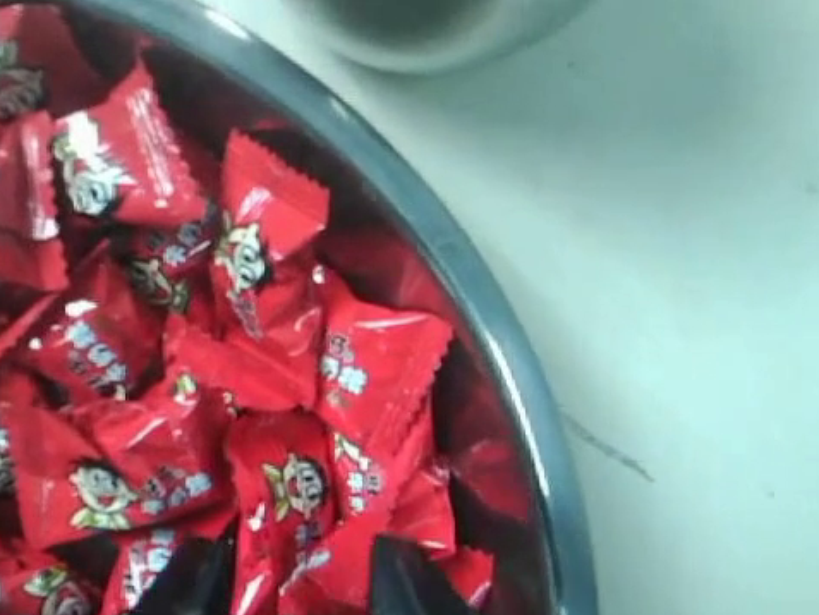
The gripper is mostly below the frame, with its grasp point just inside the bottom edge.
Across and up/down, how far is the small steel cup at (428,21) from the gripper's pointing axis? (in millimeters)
21 millimeters to the right / 77 millimeters up
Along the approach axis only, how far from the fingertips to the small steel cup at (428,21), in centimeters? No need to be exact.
approx. 5 centimeters
